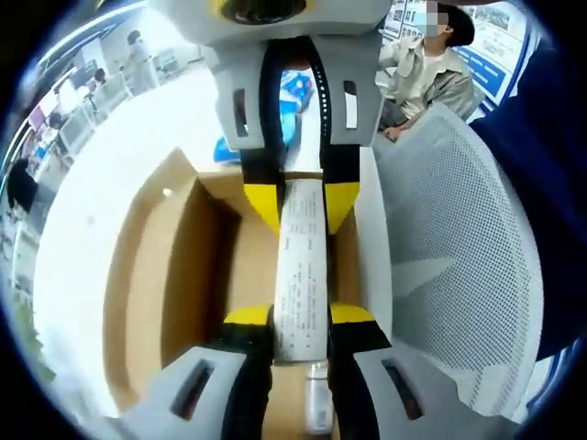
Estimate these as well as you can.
**From the camera, how far is the white tube at [301, 275]?
Options: 15.1cm | 10.6cm | 7.5cm**
10.6cm

**From the camera, how far is the surface at [327, 52]?
Options: 13.0cm | 6.6cm**
6.6cm

**From the camera, how far is the surface at [274, 323]?
Options: 9.1cm | 21.9cm | 14.1cm | 33.9cm**
9.1cm

**From the camera, how far is the surface at [300, 248]?
Options: 18.9cm | 11.5cm**
11.5cm

